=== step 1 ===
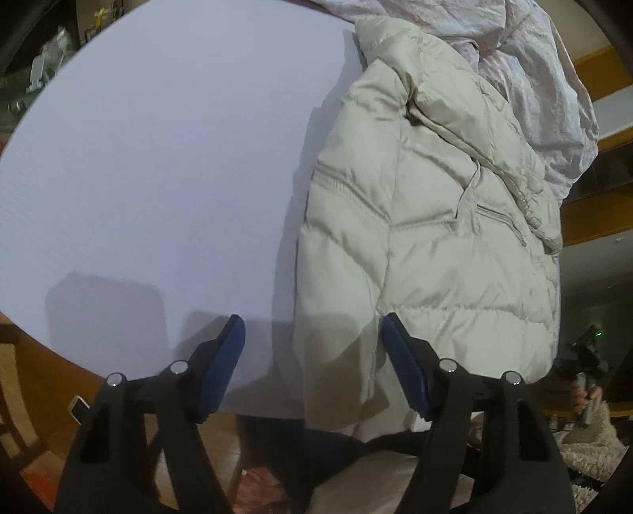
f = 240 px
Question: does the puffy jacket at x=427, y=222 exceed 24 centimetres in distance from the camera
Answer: no

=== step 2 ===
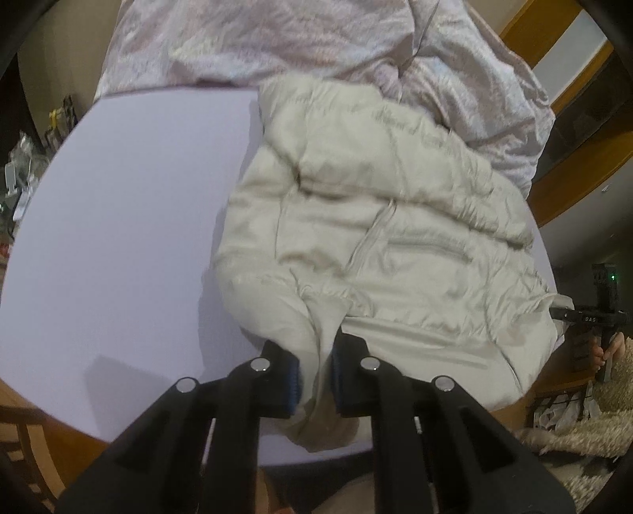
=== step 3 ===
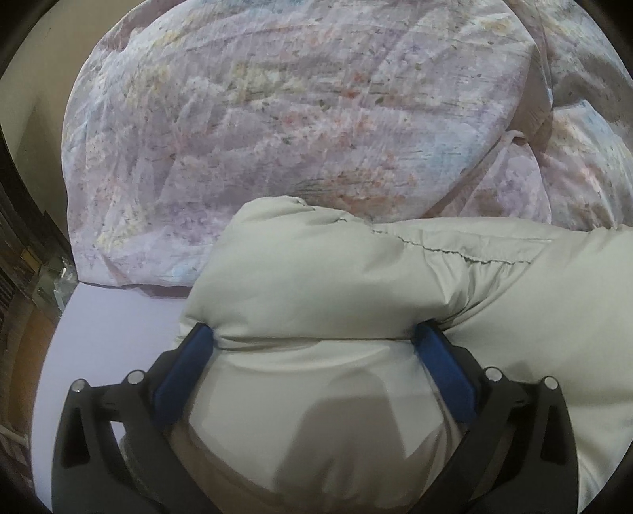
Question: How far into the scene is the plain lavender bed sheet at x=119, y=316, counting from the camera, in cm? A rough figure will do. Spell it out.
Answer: nineteen centimetres

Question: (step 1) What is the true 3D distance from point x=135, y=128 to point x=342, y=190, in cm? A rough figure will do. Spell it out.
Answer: fifteen centimetres

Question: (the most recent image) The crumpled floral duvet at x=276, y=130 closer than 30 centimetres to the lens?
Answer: yes

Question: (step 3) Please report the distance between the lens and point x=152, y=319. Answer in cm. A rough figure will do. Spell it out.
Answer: eighteen centimetres

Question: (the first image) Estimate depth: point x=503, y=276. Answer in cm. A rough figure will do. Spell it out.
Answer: fifteen centimetres

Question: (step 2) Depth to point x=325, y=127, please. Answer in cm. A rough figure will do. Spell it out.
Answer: twenty-two centimetres

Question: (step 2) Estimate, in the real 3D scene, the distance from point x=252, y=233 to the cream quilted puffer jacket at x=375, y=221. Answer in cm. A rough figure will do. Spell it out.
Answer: twelve centimetres

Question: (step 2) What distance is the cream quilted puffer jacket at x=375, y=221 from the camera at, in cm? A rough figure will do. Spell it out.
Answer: twenty-two centimetres

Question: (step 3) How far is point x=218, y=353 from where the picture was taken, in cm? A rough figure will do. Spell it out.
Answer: eleven centimetres

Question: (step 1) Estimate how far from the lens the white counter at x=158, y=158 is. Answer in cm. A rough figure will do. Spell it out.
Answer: twelve centimetres

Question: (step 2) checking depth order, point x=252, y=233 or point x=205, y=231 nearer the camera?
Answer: point x=252, y=233

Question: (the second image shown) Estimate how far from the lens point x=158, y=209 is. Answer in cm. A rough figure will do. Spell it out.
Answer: twenty centimetres

